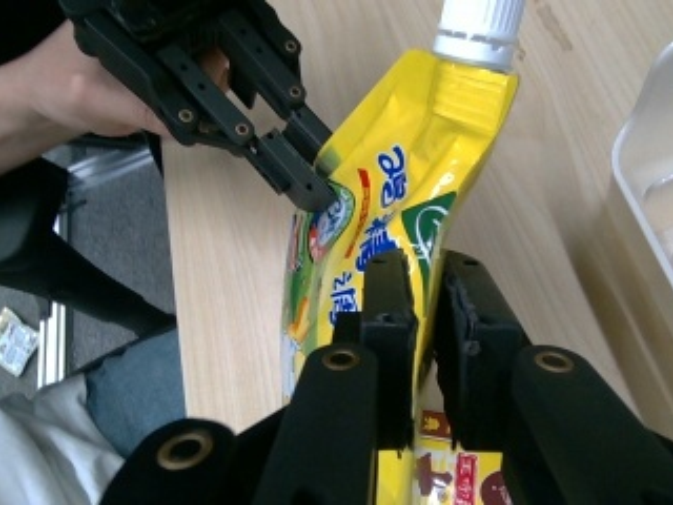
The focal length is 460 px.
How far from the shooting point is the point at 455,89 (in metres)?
0.092

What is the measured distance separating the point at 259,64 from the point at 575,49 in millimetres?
189

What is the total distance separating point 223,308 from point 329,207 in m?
0.138

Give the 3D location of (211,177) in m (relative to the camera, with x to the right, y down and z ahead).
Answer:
(-0.089, -0.054, 0.336)

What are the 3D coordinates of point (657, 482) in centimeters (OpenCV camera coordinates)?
(3.4, 2.5, 4.6)

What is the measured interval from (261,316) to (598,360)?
0.188 m

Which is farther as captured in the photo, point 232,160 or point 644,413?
point 232,160

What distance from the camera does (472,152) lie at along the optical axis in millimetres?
92

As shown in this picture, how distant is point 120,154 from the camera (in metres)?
1.371

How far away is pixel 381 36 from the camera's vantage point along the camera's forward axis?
12.53 inches

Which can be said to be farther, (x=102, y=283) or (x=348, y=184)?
(x=102, y=283)

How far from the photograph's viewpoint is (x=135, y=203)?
4.229 feet

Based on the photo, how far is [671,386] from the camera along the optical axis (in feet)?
0.638

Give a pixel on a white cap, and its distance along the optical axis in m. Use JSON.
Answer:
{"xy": [476, 24], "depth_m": 0.086}

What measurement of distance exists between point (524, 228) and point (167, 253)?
3.578 ft

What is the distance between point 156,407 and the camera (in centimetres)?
40.5

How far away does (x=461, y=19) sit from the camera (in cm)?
8.7

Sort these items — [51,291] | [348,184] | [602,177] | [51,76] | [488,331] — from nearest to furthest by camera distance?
[488,331]
[348,184]
[602,177]
[51,76]
[51,291]
